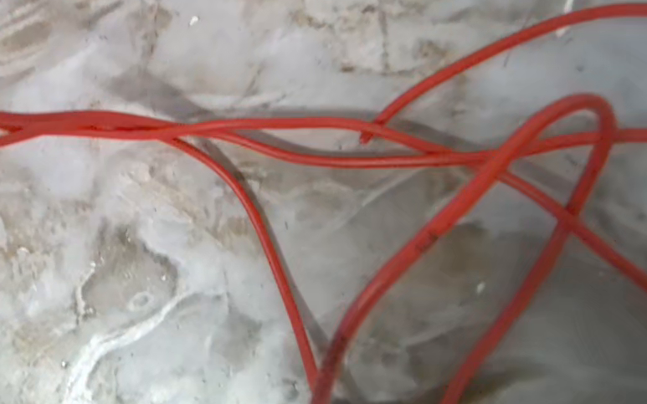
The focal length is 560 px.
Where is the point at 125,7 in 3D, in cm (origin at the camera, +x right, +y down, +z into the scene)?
(-7.2, -6.7, 19.3)

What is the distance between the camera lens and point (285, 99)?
7.19 inches

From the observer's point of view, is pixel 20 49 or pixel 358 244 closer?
pixel 358 244

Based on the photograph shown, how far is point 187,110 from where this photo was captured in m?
0.186

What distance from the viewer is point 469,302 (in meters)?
0.172

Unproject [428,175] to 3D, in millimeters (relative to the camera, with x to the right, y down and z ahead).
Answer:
(27, -8, 176)

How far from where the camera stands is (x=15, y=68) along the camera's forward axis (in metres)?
0.197

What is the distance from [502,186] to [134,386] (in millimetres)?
121

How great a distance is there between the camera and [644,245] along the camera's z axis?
0.169 meters

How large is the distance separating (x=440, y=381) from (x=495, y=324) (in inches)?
0.78

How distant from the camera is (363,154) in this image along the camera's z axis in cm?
17.9

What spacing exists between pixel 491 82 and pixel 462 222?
0.124ft

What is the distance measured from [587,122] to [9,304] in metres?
0.186

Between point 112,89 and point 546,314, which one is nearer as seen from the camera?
point 546,314

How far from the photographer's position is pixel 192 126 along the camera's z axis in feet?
0.585

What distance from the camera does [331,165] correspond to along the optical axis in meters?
0.178
